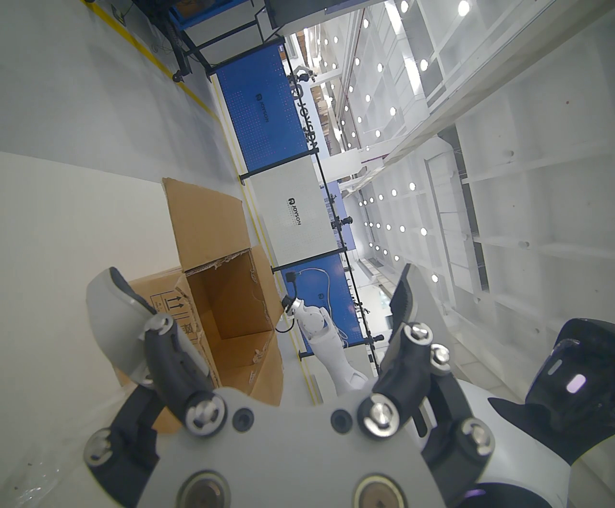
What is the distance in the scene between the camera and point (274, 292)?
68.1 centimetres

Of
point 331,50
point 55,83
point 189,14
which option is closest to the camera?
point 55,83

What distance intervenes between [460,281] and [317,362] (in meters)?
4.130

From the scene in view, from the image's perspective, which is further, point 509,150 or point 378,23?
point 378,23

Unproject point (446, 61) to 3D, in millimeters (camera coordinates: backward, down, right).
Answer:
(-3803, -3501, 2721)

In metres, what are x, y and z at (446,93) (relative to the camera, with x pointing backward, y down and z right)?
(-4.101, -3.103, 2.876)

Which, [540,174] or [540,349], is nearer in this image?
[540,174]

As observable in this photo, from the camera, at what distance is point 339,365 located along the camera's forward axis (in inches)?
30.35

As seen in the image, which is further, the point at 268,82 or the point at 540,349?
the point at 540,349

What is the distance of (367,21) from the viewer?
486.4cm

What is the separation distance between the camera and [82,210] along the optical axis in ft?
1.123

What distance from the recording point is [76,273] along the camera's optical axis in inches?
12.22

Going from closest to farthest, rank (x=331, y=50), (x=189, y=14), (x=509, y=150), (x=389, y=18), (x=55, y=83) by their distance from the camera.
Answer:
(x=55, y=83) → (x=189, y=14) → (x=509, y=150) → (x=389, y=18) → (x=331, y=50)

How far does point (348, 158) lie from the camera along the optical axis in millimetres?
5326

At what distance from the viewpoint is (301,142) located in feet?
9.976

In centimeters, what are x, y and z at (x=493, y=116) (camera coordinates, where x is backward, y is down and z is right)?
(-369.7, -243.8, 344.9)

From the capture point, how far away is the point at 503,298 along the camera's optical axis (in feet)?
14.414

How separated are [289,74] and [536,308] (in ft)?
18.461

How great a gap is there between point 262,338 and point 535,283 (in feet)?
17.794

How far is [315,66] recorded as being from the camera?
6.002 meters

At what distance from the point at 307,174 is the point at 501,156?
11.714 ft

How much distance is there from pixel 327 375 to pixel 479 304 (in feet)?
13.128

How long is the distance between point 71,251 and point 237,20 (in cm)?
336.2
